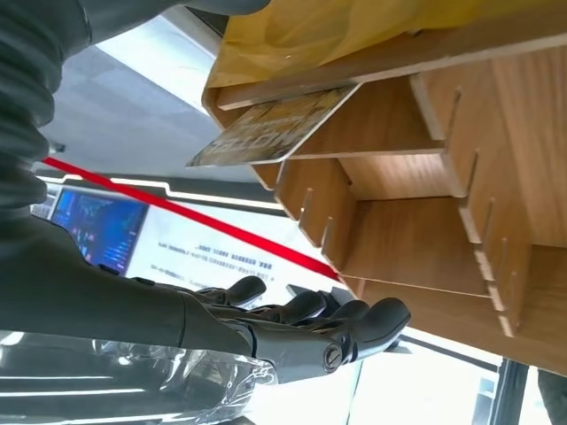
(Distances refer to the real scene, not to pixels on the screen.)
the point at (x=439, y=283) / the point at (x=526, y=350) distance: 50 mm.
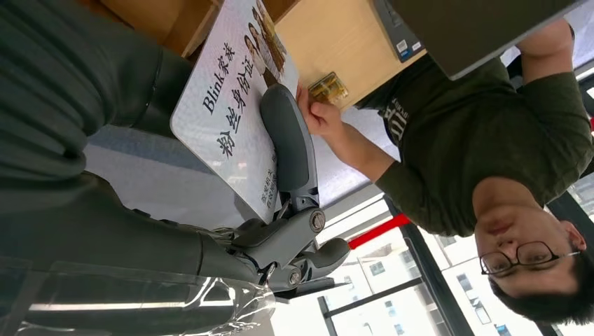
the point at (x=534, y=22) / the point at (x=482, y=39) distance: 25 mm.
